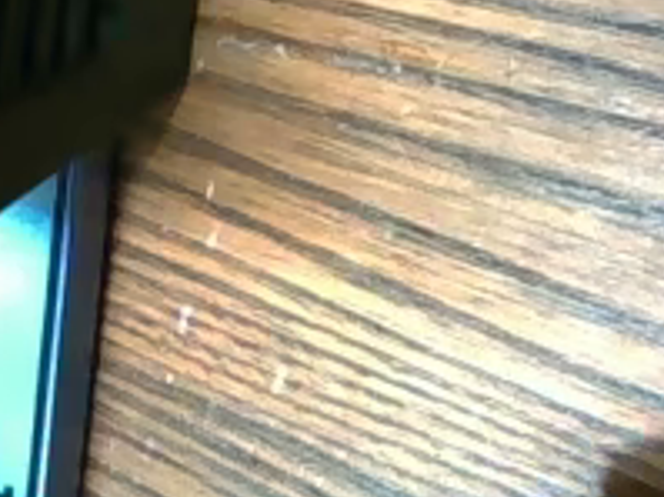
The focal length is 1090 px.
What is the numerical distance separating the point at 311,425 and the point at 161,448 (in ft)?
0.066

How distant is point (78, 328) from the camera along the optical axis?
12.8cm

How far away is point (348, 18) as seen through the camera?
0.366 feet

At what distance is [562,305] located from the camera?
0.108 m

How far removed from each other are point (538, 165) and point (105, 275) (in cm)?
5.2

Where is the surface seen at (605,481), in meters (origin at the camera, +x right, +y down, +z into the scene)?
(0.023, 0.021, 0.109)

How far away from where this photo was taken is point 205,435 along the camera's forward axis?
0.415 feet

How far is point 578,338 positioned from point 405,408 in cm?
1.9

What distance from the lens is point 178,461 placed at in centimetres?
12.9

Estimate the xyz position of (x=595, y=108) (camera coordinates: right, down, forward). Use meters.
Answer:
(0.022, -0.013, 0.104)

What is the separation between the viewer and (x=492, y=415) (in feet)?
0.369

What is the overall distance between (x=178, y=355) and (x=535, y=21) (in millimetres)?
53

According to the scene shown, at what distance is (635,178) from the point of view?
10.4cm

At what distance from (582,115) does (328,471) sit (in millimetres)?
45

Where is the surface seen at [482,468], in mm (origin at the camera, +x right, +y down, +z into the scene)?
(13, 21, 114)

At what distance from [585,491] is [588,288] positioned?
1.9 cm

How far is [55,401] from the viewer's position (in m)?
0.129

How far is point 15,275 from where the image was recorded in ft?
0.419
